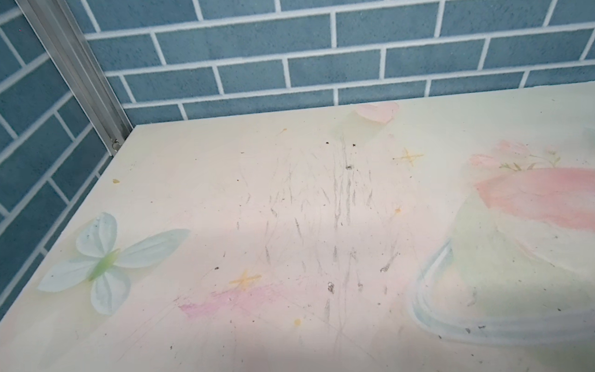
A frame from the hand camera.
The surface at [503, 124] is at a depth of 34.2 centimetres.
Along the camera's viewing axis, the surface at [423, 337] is 18.2 centimetres out.
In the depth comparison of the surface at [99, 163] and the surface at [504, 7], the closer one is the surface at [504, 7].
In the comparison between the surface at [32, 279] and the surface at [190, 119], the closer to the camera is the surface at [32, 279].
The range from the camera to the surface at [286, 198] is 30.0 centimetres.
